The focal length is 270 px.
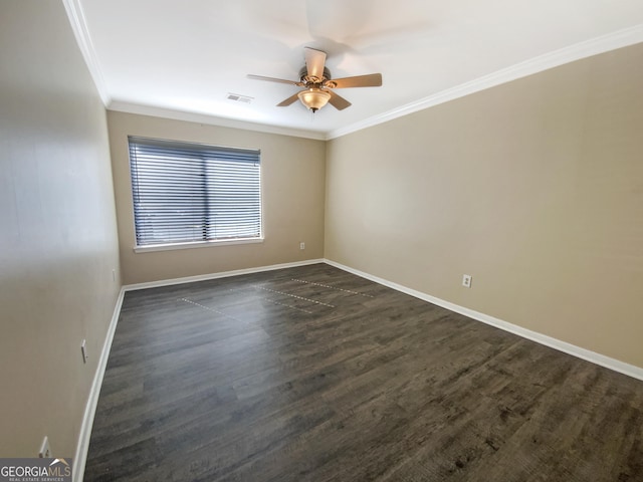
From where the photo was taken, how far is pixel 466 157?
2.88 metres

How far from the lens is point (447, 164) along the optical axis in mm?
3066

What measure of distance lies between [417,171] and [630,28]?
1897mm

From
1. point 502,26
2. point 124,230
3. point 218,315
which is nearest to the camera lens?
point 502,26

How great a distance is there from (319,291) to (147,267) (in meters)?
2.42

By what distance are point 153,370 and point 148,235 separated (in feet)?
7.54

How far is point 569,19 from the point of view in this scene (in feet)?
5.78

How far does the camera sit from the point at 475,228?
9.41 feet

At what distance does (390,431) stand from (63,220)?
6.84 feet

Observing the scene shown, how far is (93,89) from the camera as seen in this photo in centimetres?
244

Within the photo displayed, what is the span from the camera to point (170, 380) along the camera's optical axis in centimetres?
192

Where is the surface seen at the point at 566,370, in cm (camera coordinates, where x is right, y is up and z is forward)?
(189, -100, 208)

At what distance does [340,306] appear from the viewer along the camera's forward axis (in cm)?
321

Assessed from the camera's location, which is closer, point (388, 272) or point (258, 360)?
point (258, 360)

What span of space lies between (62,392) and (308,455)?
1.18 m

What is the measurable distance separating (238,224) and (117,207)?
1.59 meters

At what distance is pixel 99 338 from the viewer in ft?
6.72

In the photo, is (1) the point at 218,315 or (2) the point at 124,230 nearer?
(1) the point at 218,315

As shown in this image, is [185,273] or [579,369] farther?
[185,273]

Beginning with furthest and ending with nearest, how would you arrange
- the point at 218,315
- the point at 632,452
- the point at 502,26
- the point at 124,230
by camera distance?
the point at 124,230 → the point at 218,315 → the point at 502,26 → the point at 632,452

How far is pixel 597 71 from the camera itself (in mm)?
2027

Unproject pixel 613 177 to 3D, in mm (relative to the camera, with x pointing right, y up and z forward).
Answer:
(2182, 477, 2012)

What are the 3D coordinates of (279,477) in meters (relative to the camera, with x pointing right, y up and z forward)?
(-0.20, -1.11, 1.27)
